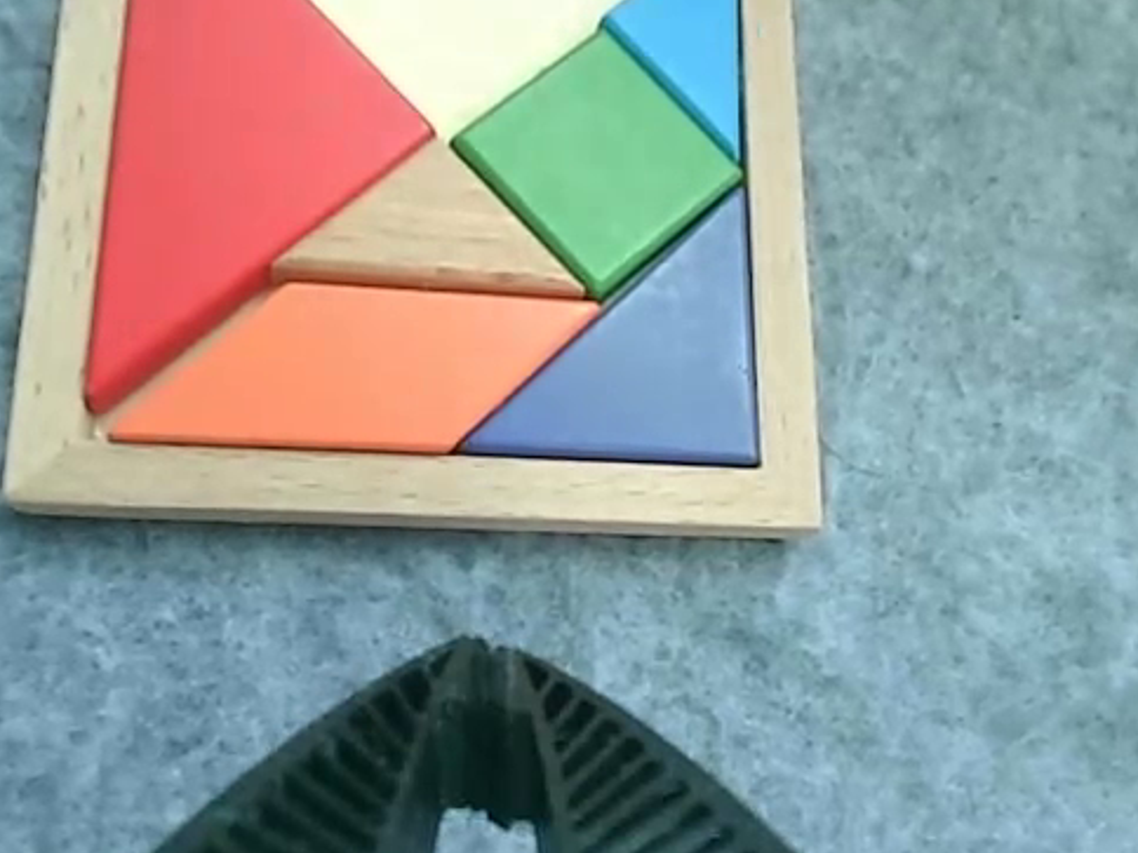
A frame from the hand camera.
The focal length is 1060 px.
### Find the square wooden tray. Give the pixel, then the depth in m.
(412, 489), 0.16 metres

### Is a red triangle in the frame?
yes

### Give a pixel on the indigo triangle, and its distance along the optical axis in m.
(650, 351), 0.17 metres

